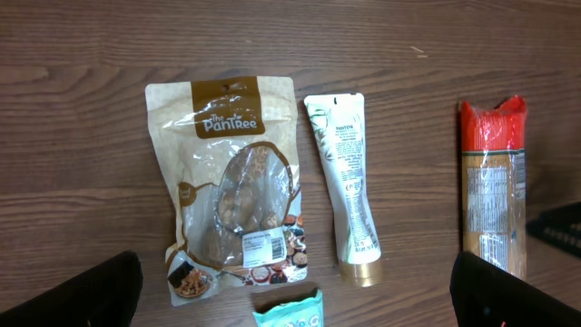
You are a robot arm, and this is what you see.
How wide does the package at pixel (222,122) measure in mm?
132

Estimate the real-world distance between the printed white label at pixel (263,243) and the package at pixel (222,122). (in mm)
134

Wider than 20 mm? I mean the printed white label at pixel (263,243). (Y/N)
Y.

real length of the package at pixel (222,122) in mm?
216

Estimate the camera's range to the gold cap. (in mm)
311

